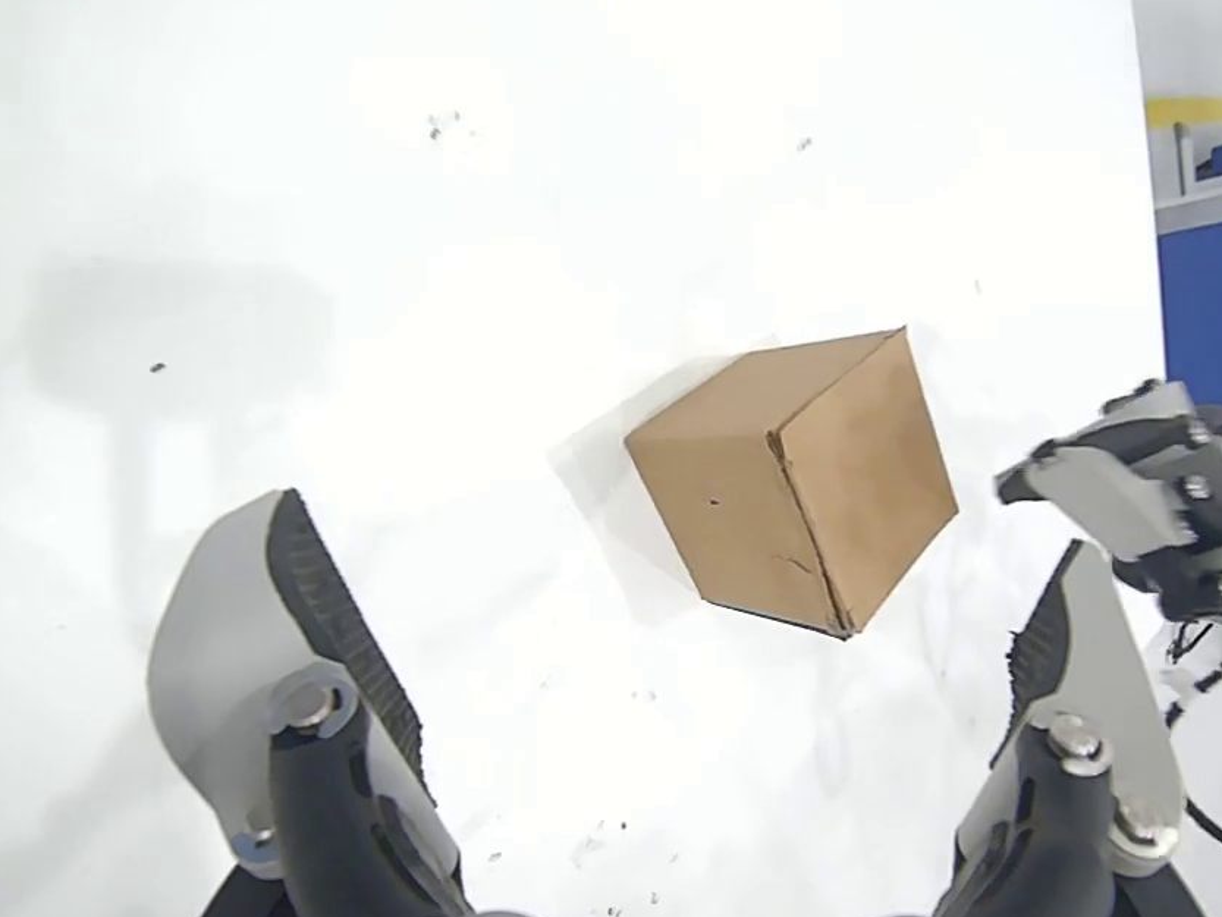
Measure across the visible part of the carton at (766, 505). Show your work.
Actual size ≈ 11.2 cm
Edge pixels: (667, 536), (941, 451)
Size in pixels = √((941 − 667)² + (536 − 451)²) = 287 px
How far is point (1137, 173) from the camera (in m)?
0.566
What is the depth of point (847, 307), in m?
0.354
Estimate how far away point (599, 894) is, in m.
0.283
